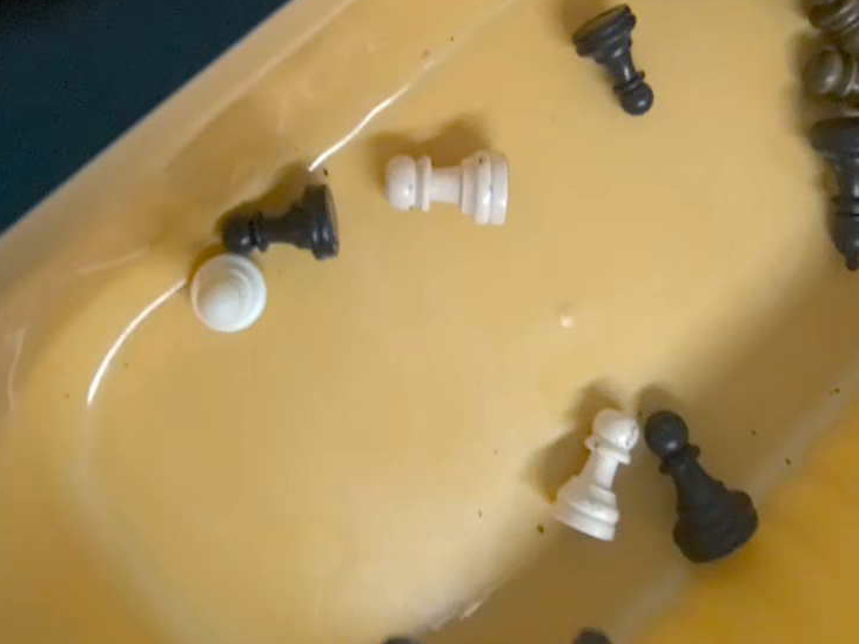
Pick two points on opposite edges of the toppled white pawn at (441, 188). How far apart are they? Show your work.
True span: about 2.7 cm
Opposite edges: (387, 188), (508, 188)
Span in pixels = 508 - 387 = 121 px
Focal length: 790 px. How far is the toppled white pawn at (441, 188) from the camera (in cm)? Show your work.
Depth = focal length * true span / span in pixels = 790 * 2.7 / 121 = 17.6 cm
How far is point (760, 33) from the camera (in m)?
0.203
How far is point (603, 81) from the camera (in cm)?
19.4
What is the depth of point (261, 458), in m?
0.177
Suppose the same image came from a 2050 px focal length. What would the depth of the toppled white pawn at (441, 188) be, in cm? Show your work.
Depth = focal length * true span / span in pixels = 2050 * 2.7 / 121 = 45.7 cm
